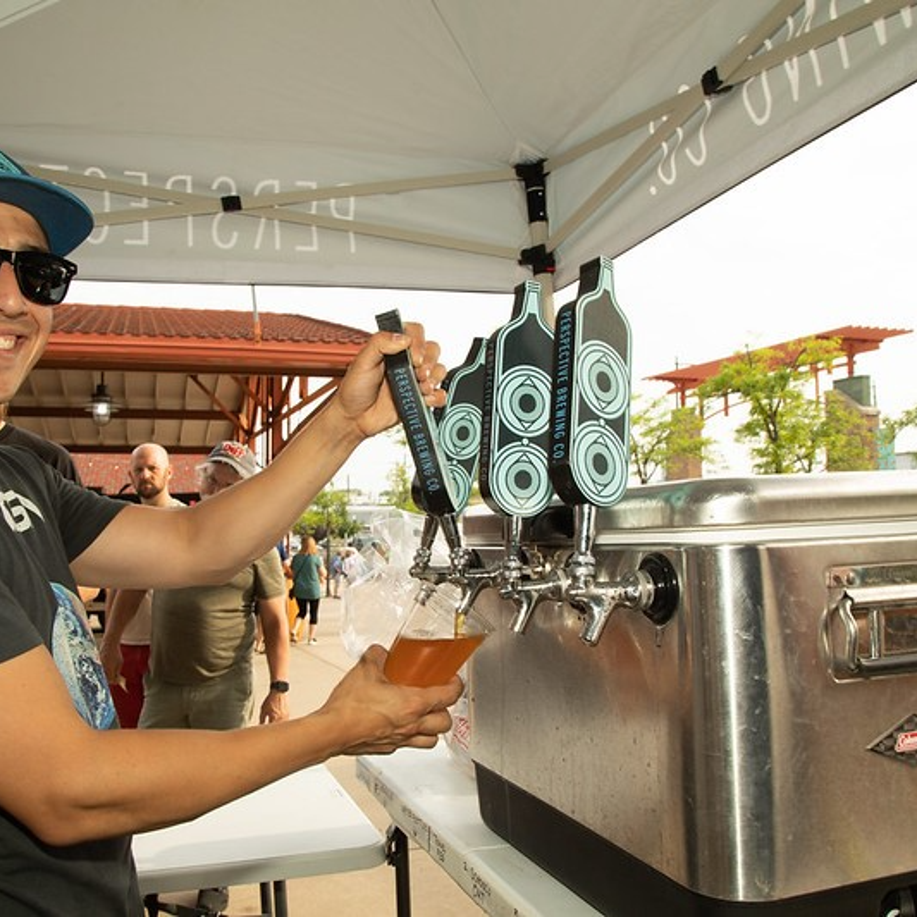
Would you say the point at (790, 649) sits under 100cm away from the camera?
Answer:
Yes.
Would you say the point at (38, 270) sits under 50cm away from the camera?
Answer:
No.
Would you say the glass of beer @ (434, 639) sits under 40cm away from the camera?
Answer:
No.
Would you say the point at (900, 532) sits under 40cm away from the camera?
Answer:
No.
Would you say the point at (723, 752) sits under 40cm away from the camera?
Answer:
No.
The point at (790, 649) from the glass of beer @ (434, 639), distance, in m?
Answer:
About 0.279m, straight-line.
